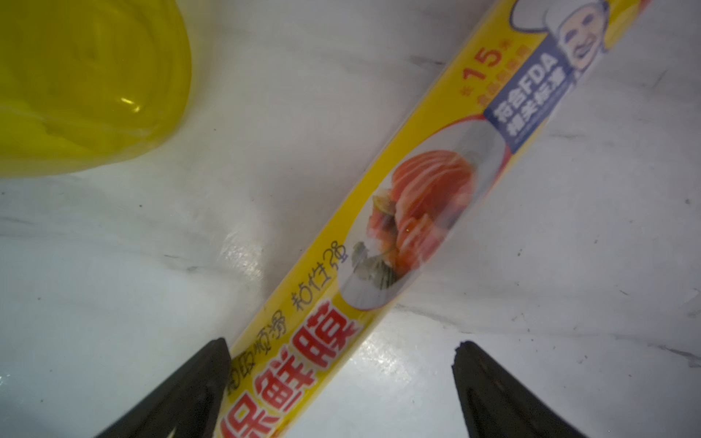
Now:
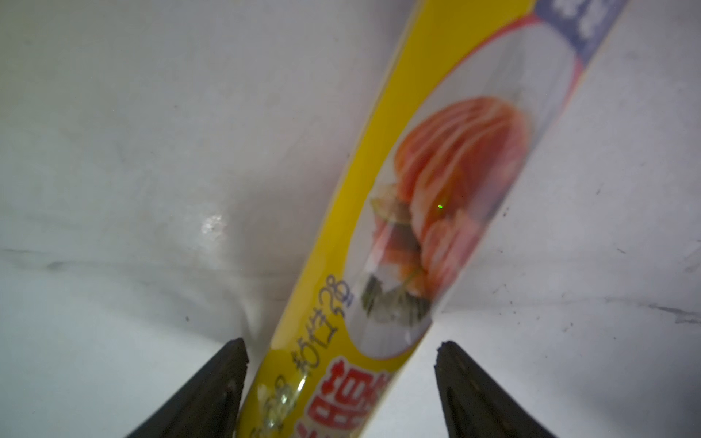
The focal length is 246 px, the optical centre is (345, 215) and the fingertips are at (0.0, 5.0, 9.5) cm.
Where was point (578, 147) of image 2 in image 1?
[572, 205]
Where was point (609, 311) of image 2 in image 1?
[620, 348]
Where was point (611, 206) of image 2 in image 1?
[607, 253]
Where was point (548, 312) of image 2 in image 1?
[563, 343]
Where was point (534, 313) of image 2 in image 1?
[550, 342]
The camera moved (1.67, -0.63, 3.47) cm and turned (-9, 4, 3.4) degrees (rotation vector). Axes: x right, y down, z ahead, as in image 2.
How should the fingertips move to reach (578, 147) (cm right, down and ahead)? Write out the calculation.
Same point in image 1: (572, 205)
Lens distortion: small
Corrected for the turn = (572, 205) rotated by (9, -4, -3.4) degrees = (545, 155)
Parallax in x = 545 − 578 = -33 px
Pixels from centre = 545 − 345 = 200 px
Depth = (focal length × move right − pixels from centre × move ahead) / parallax = (246 × 1.67 − 200 × 3.47) / (-33) = (410.82 − 694) / (-33) = -283.18 / (-33) = 8.6 cm
Right of the camera ≈ 8.1 cm
Down from the camera ≈ -2.2 cm
Offset = (right, down, depth) − fingertips = (8.1, -2.2, 8.6) − (0.0, 5.0, 9.5) = (8.1, -7.2, -0.9) cm
Between the fingers? no
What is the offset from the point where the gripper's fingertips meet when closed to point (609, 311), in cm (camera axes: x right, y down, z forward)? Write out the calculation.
Same point in image 1: (620, 348)
Lens distortion: small
Corrected for the turn = (620, 348) rotated by (9, -4, -3.4) degrees = (575, 281)
Parallax in x = 575 − 609 = -34 px
Pixels from centre = 575 − 345 = 230 px
Depth = (focal length × move right − pixels from centre × move ahead) / parallax = (246 × 1.67 − 230 × 3.47) / (-34) = (410.82 − 798.1) / (-34) = -387.28 / (-34) = 11.4 cm
Right of the camera ≈ 12.3 cm
Down from the camera ≈ 4.2 cm
Offset = (right, down, depth) − fingertips = (12.3, 4.2, 11.4) − (0.0, 5.0, 9.5) = (12.3, -0.8, 1.9) cm
Between the fingers? no
